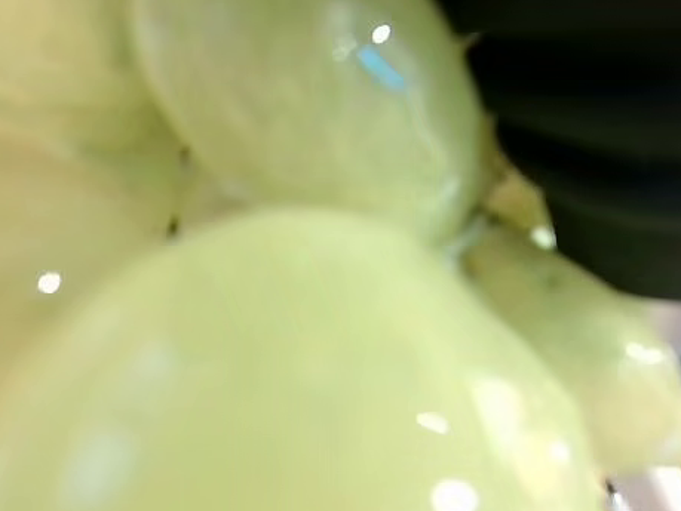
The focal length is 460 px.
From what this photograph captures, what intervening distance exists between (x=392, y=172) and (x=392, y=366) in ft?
0.09

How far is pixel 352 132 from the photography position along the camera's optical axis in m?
0.07

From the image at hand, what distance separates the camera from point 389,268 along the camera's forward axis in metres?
0.07

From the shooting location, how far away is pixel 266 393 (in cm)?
6.3

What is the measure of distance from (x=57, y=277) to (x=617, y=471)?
9.1 cm

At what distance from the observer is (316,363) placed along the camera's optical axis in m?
0.06

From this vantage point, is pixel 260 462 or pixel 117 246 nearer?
pixel 260 462

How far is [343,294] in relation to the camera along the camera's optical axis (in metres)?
0.07

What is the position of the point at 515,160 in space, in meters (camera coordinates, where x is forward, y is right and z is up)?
(0.073, 0.027, 0.015)

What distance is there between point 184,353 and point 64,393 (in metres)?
0.02

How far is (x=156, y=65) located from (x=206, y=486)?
0.06m

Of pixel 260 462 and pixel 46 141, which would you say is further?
pixel 46 141

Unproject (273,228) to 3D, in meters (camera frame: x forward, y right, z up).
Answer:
(0.071, -0.010, 0.004)

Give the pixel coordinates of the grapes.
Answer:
(278, 313)

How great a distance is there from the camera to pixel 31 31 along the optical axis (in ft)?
0.20

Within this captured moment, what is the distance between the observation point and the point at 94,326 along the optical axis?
7.0 centimetres

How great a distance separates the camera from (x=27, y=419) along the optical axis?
6.4 centimetres
